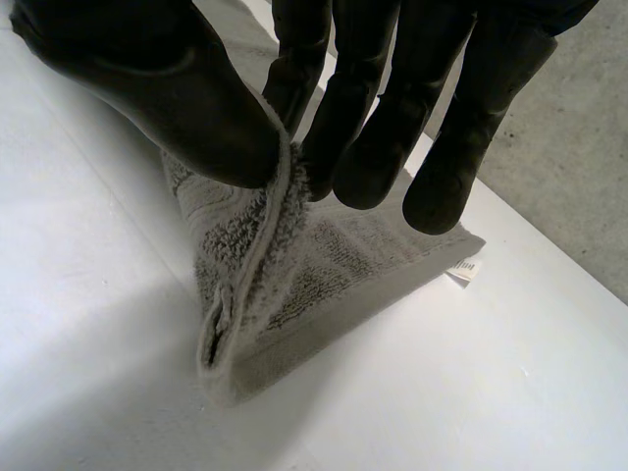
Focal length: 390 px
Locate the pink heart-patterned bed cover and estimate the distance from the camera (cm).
Not in view.

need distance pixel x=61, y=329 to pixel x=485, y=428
25.4cm.

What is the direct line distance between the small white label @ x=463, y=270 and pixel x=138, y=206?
29.2cm.

